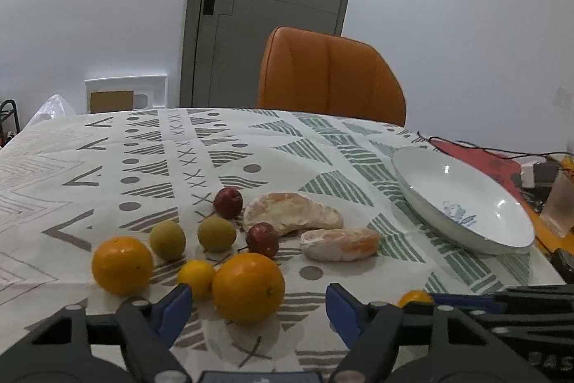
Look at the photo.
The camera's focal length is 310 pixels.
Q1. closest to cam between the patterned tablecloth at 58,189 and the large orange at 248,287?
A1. Pretty sure it's the large orange.

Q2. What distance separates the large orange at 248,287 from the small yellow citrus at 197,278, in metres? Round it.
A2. Best guess: 0.03 m.

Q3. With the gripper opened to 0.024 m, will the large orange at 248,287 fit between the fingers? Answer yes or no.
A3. no

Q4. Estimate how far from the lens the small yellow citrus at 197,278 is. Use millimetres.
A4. Looks like 175 mm.

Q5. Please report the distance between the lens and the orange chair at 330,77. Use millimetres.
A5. The orange chair at 330,77 sits about 772 mm away.

